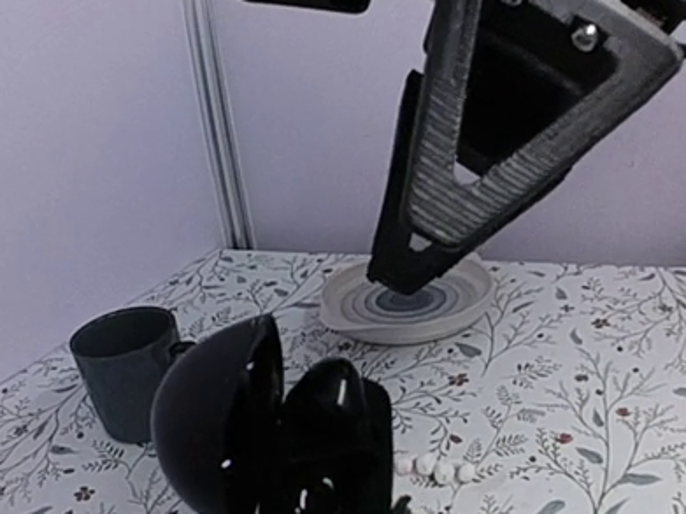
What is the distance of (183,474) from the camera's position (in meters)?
0.083

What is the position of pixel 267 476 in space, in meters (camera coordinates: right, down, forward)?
(-0.012, 0.034, 0.089)

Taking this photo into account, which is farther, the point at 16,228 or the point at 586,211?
the point at 586,211

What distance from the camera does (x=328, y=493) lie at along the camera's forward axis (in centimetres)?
8.9

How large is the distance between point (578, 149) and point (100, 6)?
2.300 feet

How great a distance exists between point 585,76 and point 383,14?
2.071 ft

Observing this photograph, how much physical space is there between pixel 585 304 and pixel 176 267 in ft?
1.780

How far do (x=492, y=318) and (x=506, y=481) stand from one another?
0.778ft

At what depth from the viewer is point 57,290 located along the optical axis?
2.088 feet

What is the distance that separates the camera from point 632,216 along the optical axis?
2.226 ft

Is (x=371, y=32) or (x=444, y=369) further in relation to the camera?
(x=371, y=32)

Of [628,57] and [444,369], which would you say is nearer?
[628,57]

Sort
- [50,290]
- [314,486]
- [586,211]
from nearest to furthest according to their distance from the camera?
[314,486] < [50,290] < [586,211]

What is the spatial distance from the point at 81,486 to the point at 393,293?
1.235 ft

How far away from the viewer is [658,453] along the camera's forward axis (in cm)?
36.1

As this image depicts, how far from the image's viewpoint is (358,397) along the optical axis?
10.3 cm

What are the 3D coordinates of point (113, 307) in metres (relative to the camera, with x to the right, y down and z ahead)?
(-0.290, 0.066, 0.719)

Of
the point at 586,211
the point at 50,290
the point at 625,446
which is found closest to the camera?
the point at 625,446

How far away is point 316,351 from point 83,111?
15.64 inches

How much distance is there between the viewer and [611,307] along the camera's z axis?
56.6 centimetres

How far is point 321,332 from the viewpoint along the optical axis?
606 millimetres

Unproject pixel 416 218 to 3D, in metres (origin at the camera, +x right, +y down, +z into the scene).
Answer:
(0.016, -0.009, 0.132)

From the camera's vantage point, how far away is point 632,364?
1.533 feet
